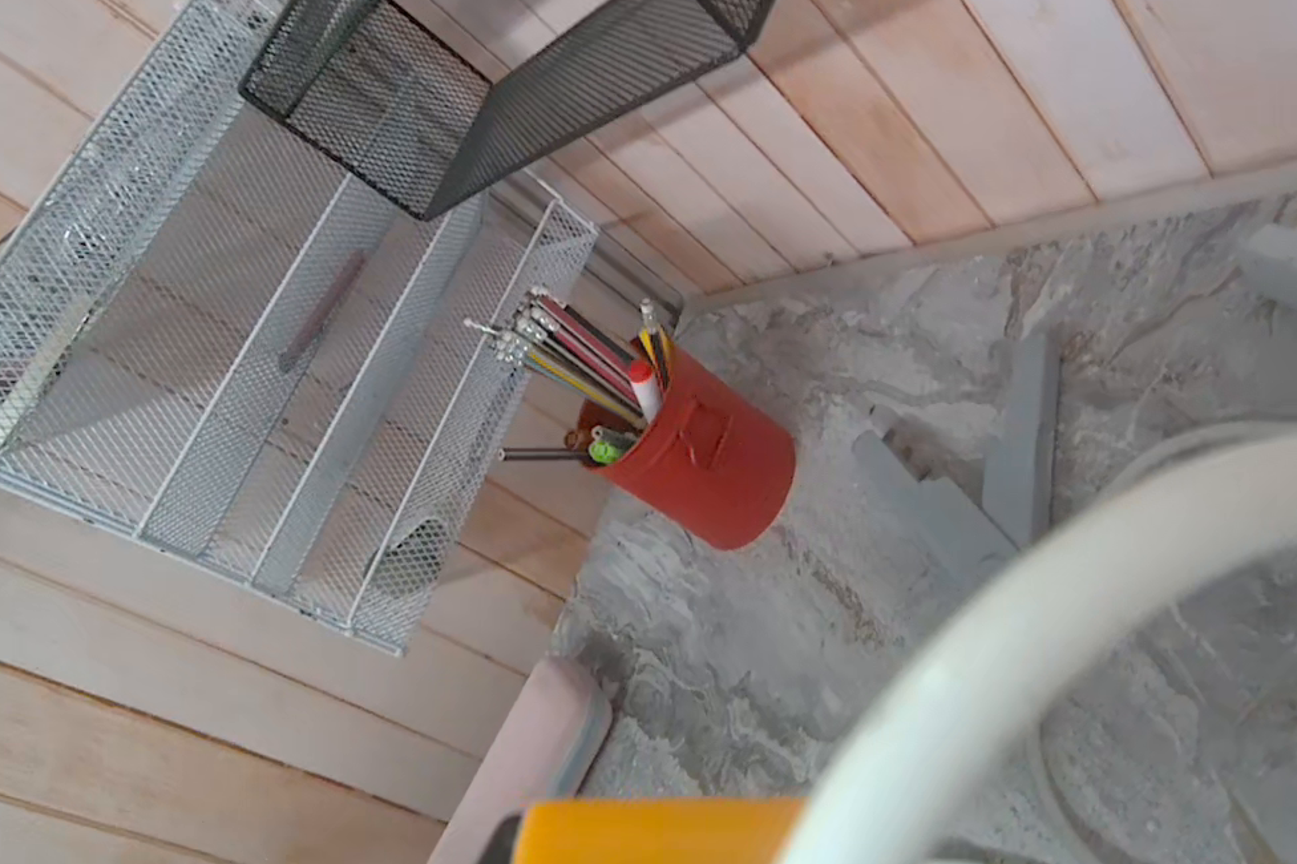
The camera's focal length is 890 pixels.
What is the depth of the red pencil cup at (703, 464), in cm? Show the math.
Actual size ≈ 8.4 cm
Endpoints: (671, 517), (744, 399)
Apparent size = √((744 - 671)² + (517 - 399)²) = 139 px
Distance = focal length · actual size / apparent size = 890 · 8.4 / 139 = 53.8 cm
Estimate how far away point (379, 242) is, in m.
0.665
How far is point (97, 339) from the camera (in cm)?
54.7
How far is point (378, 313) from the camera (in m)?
0.660
